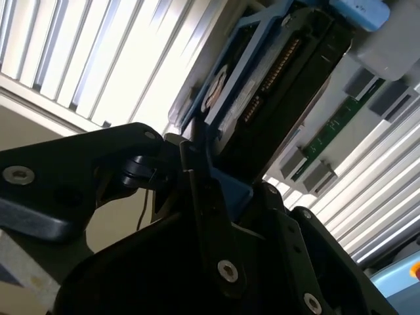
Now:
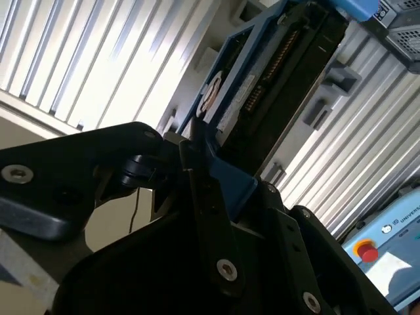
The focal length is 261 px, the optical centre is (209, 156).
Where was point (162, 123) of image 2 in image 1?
[176, 106]
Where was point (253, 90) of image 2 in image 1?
moved
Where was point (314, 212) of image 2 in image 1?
[362, 219]
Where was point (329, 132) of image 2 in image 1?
[401, 123]
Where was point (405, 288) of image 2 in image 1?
out of view
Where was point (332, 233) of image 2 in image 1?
[380, 244]
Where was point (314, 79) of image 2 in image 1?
moved
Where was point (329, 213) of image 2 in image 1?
[381, 221]
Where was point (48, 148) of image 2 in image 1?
on the gripper
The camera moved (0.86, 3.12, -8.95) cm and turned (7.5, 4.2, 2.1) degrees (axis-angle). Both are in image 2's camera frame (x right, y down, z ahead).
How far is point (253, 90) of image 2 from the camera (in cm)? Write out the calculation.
Same point in image 1: it moved, so can't triangulate
Depth by eye ≈ 11.9 cm
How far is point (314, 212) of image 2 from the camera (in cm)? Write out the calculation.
Same point in image 1: (362, 219)
Lens distortion: small
Corrected for the turn = (362, 219) rotated by (-7.5, -4.2, -2.1) degrees = (345, 248)
Parallax in y = 248 − 212 = 36 px
Pixels from centre = 248 − 156 = 92 px
Depth = (focal length × move down − pixels from centre × move ahead) ÷ parallax = (261 × 3.12 − 92 × (-8.95)) ÷ 36 = (814.32 − (-823.4)) ÷ 36 = 1637.72 ÷ 36 = 45.5 cm
